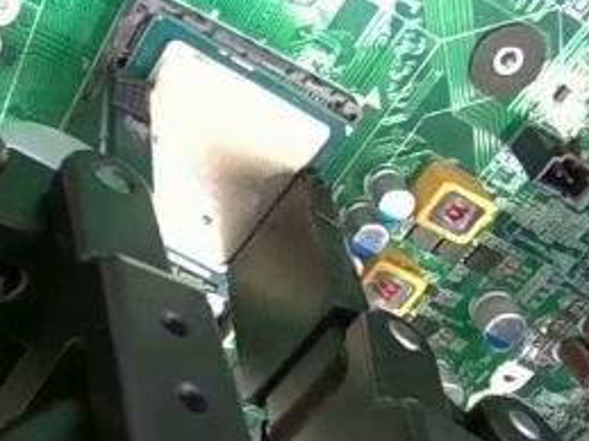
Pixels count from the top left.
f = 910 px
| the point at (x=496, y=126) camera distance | 16 cm |
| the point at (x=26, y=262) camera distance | 11 cm |
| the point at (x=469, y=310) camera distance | 18 cm |
